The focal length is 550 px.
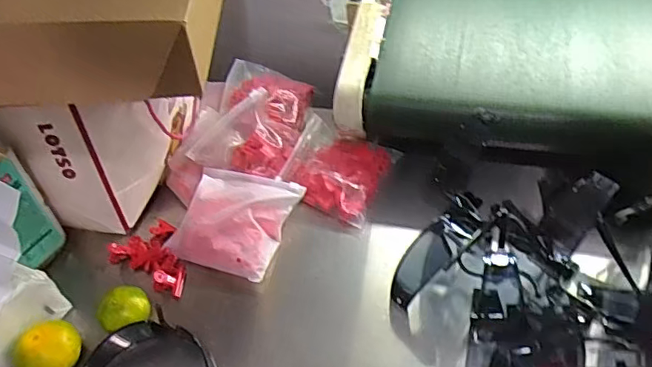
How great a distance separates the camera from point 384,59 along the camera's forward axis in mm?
735

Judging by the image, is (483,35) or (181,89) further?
(483,35)

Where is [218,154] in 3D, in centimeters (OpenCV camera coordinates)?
(-14.8, -4.0, 75.4)

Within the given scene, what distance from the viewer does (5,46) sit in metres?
0.544

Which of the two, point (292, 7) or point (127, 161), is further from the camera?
point (292, 7)

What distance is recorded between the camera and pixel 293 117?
0.825m

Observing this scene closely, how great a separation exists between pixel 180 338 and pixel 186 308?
54mm

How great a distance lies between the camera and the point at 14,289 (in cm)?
56.9

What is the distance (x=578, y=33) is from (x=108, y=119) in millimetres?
595

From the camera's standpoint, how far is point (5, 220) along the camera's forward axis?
498mm

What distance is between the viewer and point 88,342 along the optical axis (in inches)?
23.32

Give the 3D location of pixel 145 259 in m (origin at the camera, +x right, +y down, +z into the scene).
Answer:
(-0.224, 0.094, 0.684)

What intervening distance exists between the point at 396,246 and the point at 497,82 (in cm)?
24.2

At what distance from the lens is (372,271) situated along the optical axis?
2.099 ft

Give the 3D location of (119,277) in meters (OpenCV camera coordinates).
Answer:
(-0.256, 0.116, 0.682)

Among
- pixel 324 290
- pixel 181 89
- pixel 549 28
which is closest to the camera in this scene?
pixel 181 89

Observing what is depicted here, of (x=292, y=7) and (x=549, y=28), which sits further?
(x=292, y=7)

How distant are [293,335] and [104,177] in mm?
297

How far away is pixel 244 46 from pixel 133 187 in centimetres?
43.7

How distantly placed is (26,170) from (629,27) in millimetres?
762

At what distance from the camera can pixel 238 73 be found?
874 mm

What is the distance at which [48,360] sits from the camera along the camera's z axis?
0.554 meters

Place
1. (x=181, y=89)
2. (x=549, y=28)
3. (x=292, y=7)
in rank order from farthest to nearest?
(x=292, y=7) > (x=549, y=28) > (x=181, y=89)
